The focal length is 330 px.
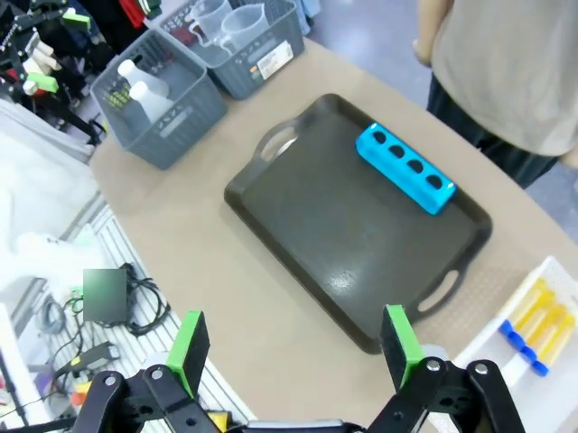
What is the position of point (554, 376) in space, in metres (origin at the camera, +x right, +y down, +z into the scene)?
(0.433, 0.252, 0.364)

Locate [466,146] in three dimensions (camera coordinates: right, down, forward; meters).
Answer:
(0.314, -0.135, 0.516)

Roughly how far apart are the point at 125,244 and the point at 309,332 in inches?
23.06

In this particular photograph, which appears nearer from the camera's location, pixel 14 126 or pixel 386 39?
pixel 14 126

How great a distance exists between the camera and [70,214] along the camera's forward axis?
5.853ft

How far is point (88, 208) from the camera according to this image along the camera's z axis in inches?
73.33

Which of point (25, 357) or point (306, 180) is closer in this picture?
point (306, 180)

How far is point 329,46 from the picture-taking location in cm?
181.0

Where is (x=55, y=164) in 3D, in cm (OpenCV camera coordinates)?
(-134.7, -33.1, 153.3)

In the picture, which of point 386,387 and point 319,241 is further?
point 319,241

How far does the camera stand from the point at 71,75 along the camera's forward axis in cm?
205.3

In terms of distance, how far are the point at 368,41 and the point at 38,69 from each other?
187.8 centimetres

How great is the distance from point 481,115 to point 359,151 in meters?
0.26

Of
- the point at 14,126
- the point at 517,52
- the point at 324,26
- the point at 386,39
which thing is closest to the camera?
the point at 517,52

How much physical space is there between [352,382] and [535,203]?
0.43m

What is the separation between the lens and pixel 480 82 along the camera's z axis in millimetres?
478

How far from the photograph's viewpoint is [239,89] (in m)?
0.64

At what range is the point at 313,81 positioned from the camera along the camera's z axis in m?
0.64

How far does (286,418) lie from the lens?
18.67 inches

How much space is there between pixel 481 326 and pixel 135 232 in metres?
0.68

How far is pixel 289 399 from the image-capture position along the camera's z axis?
483mm

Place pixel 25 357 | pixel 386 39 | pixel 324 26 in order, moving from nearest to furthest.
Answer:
pixel 25 357, pixel 386 39, pixel 324 26

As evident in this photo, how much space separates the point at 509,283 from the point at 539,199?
113.8cm
